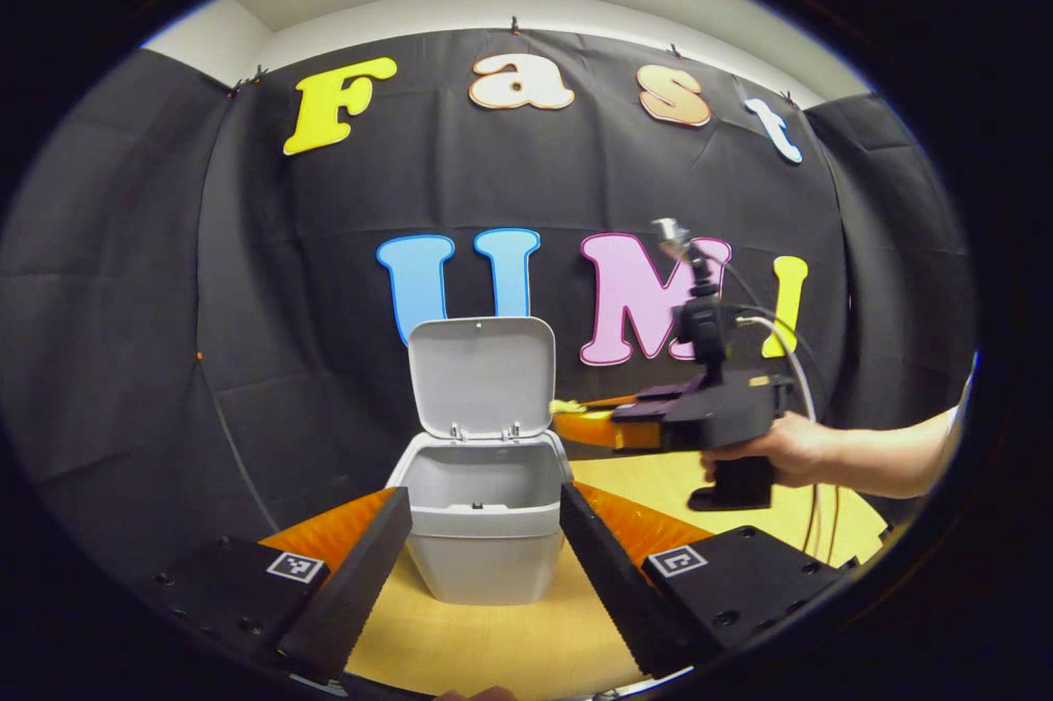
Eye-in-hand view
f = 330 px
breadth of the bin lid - 7.9 inches
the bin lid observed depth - 17.4 inches
